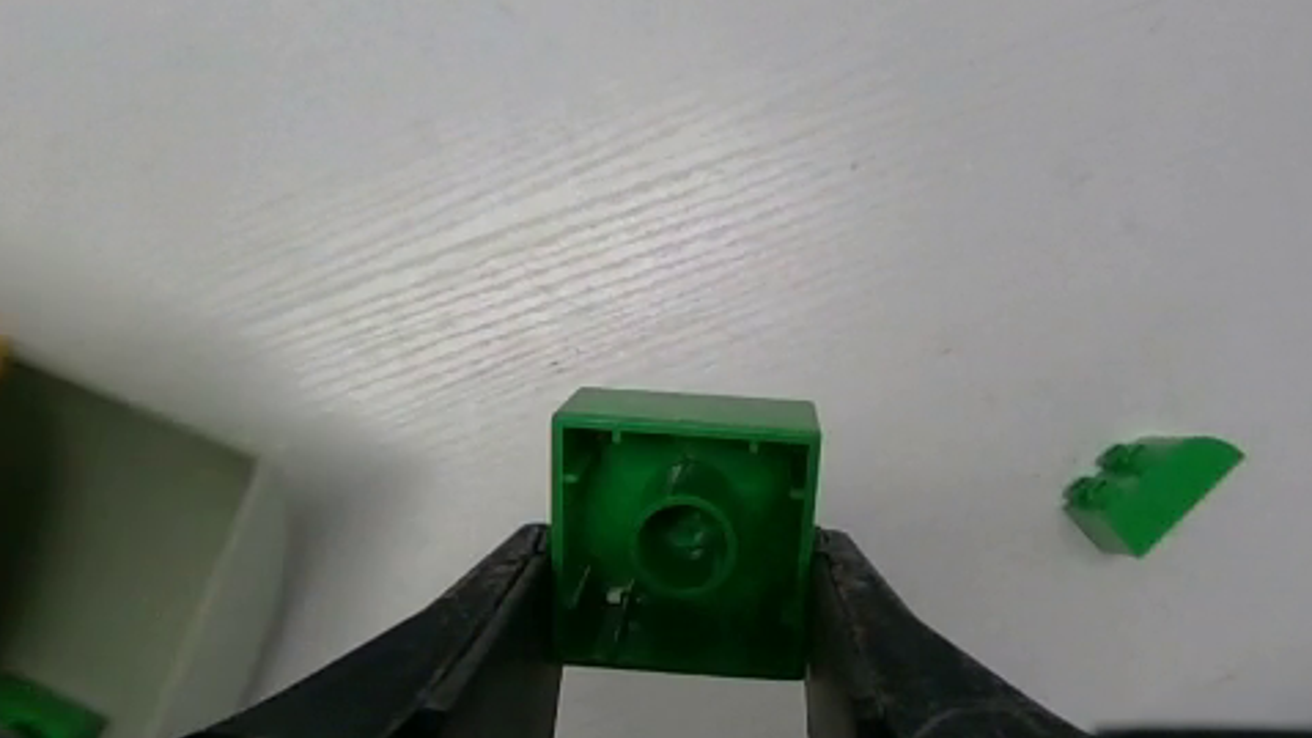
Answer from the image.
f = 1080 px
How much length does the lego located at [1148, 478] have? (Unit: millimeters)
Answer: close to 46 millimeters
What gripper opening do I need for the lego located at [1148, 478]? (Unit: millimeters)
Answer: It's about 32 millimeters across.
